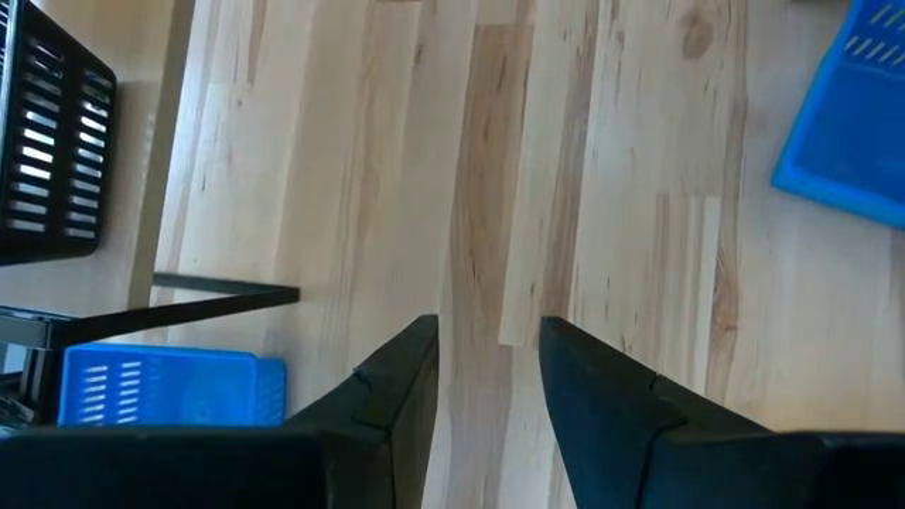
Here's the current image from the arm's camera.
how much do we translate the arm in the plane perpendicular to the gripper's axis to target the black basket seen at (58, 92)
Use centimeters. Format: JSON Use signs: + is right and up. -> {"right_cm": -17.4, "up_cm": 5.6}
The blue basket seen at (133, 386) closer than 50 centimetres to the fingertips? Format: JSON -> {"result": true}
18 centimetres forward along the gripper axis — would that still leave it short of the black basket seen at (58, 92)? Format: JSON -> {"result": false}
